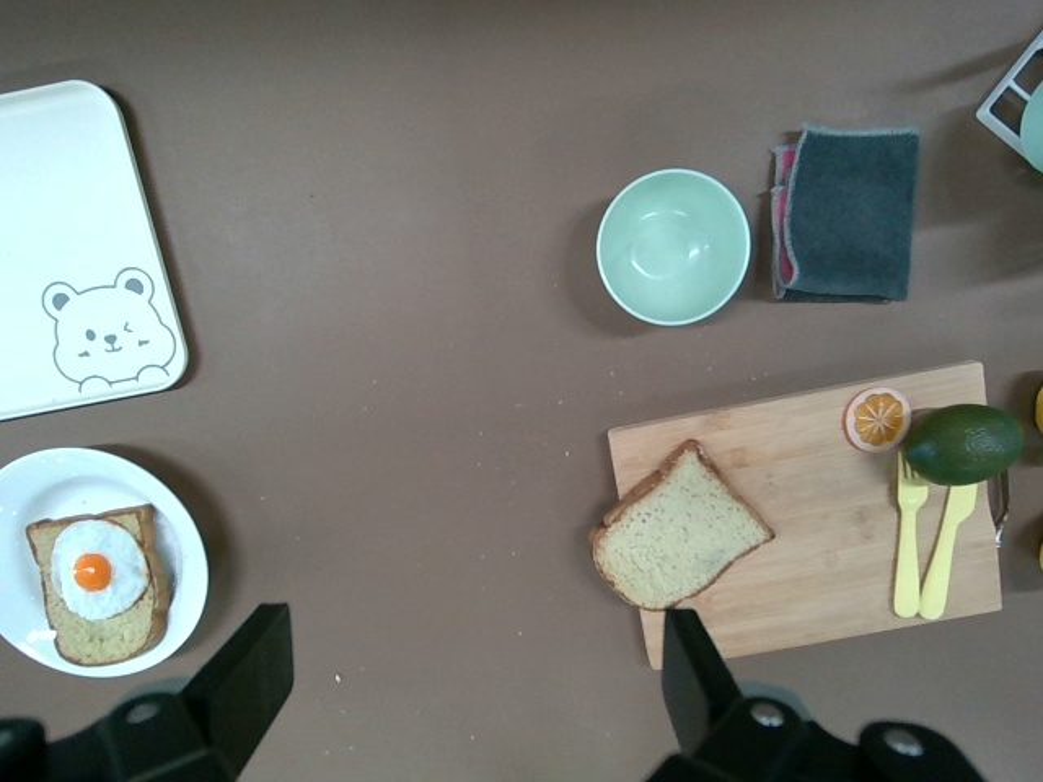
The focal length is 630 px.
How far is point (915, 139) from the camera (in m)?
0.512
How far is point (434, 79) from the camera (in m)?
0.528
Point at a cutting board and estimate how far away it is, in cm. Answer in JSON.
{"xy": [817, 585], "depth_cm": 58.1}
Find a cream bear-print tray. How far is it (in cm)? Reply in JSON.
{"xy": [88, 316], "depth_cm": 56.5}
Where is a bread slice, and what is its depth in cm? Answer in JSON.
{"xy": [682, 525], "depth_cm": 55.4}
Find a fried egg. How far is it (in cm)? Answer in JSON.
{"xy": [100, 569], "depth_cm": 57.1}
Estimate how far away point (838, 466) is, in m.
0.560
